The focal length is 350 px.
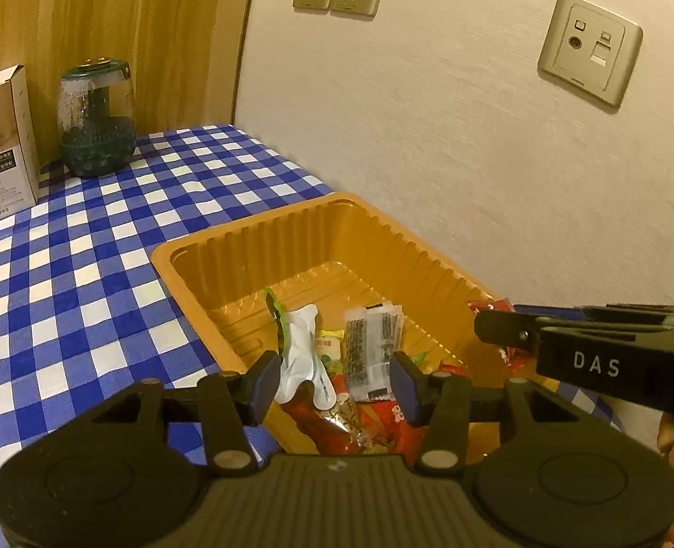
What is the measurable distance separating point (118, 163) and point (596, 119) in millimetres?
594

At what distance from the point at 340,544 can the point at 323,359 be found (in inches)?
8.85

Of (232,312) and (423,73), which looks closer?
(232,312)

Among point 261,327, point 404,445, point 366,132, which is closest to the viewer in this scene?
point 404,445

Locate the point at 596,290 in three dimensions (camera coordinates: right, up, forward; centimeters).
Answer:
(25.3, -1.6, 27.7)

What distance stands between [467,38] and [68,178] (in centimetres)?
56.4

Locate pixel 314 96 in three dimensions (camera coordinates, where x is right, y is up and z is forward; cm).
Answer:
(-3.4, 26.3, 47.9)

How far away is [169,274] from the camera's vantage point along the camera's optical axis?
0.229m

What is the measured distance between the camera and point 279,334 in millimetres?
261

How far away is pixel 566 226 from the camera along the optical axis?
28.6 cm

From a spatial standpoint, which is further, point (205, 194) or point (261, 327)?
point (205, 194)

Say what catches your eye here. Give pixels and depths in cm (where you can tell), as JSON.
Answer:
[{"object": "orange plastic tray", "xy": [182, 257], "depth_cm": 25.5}, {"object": "white pouch", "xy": [301, 352], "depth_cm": 24.2}, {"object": "green-lidded glass jar", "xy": [97, 124]}]

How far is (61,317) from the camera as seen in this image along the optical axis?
0.248 m

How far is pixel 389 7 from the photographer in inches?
13.16

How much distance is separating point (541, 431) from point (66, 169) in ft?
2.065

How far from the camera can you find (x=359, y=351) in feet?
0.861

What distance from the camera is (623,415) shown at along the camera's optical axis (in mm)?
269

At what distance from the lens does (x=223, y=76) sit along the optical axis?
57.9cm
